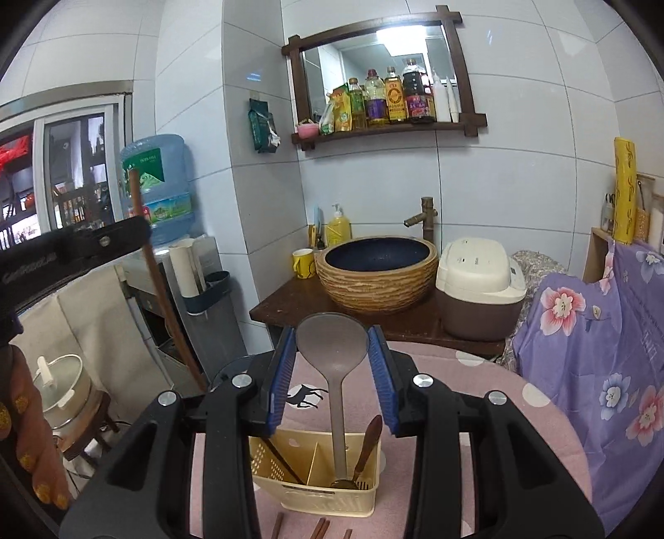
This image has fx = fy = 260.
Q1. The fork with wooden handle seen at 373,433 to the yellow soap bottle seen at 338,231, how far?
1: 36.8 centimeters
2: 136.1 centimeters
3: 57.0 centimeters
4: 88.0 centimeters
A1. 4

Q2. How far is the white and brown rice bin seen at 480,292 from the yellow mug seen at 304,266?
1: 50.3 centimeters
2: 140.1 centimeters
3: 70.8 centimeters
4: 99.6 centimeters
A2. 3

